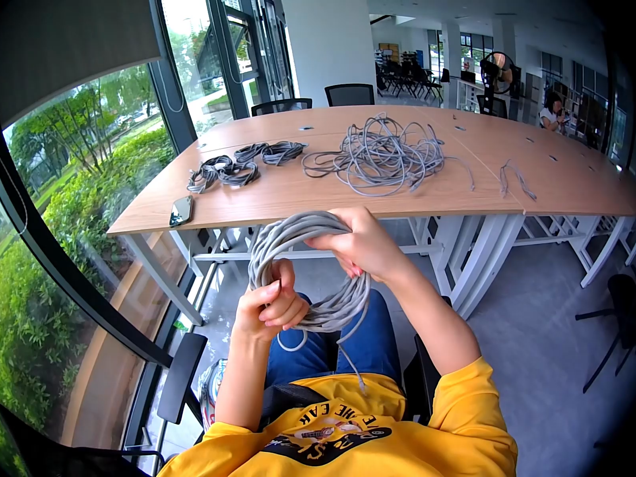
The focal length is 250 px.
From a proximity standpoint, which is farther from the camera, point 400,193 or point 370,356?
point 400,193

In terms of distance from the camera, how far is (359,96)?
2.03m

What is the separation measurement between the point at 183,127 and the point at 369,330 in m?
1.44

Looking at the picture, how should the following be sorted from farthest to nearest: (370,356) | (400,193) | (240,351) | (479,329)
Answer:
(479,329) → (400,193) → (370,356) → (240,351)

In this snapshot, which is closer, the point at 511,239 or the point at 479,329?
the point at 511,239

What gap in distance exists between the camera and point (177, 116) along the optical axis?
1164 mm

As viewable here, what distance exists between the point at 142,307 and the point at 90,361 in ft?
1.63

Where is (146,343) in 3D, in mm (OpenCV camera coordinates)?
(-797, 503, 870)

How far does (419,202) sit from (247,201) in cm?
47.7

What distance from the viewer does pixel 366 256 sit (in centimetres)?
22.6

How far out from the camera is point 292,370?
0.51m

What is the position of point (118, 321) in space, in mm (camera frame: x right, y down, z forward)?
(-803, 342, 707)

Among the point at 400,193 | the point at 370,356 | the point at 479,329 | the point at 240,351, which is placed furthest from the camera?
the point at 479,329

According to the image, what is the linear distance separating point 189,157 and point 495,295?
1.78 m

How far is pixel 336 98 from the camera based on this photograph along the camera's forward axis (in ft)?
6.78

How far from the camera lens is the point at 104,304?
2.075ft

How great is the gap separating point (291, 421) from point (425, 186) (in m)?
0.66

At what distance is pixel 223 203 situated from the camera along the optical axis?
0.68 meters

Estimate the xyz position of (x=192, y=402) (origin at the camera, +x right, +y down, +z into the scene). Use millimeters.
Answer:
(-277, 379, 411)

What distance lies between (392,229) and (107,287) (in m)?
2.23

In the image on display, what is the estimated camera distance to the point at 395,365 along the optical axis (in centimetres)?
52.4

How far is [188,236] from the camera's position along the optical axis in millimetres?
1124
